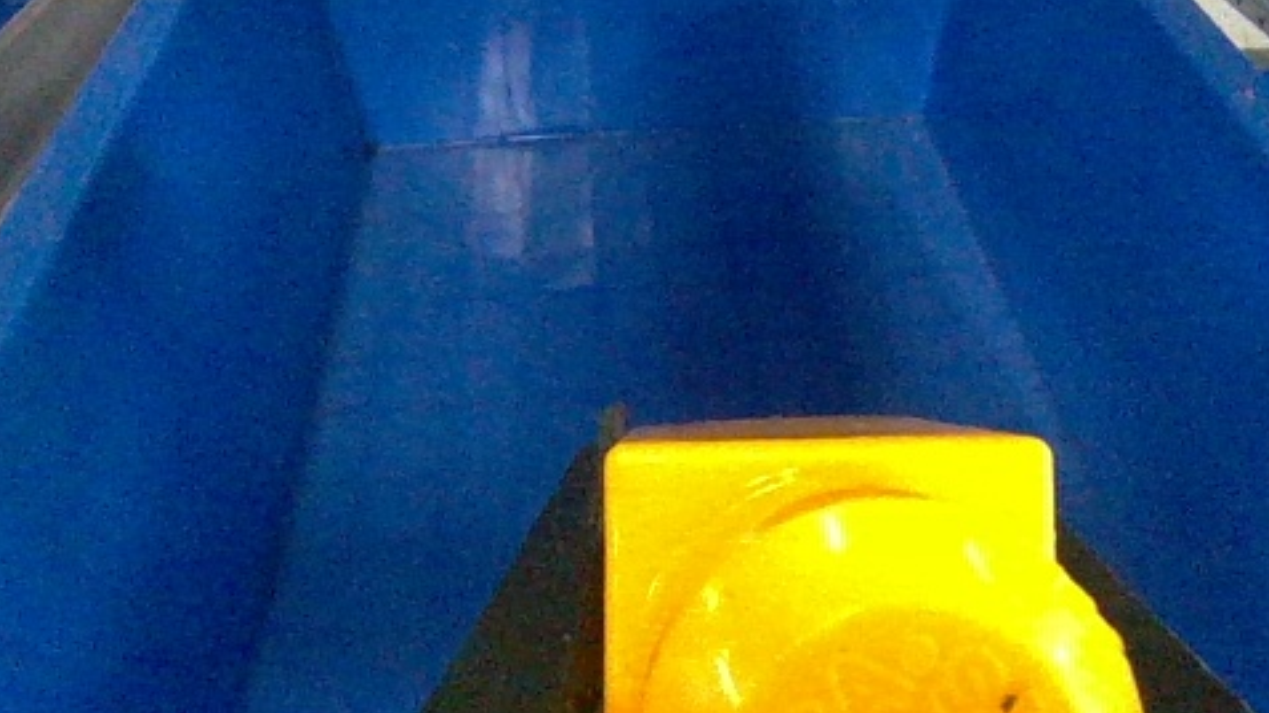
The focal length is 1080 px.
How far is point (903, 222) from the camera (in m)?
0.545
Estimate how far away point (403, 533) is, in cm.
41.9
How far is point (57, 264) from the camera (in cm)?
27.5
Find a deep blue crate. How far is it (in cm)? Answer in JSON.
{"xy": [102, 384], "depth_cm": 29.3}
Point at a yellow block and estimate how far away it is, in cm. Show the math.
Position in the image: (860, 650)
Endpoints: (605, 639), (1118, 639)
Apparent span = 1118 - 605 = 513 px
Actual span ≈ 3.1 cm
Distance = focal length · actual span / apparent span = 1080 · 3.1 / 513 = 6.5 cm
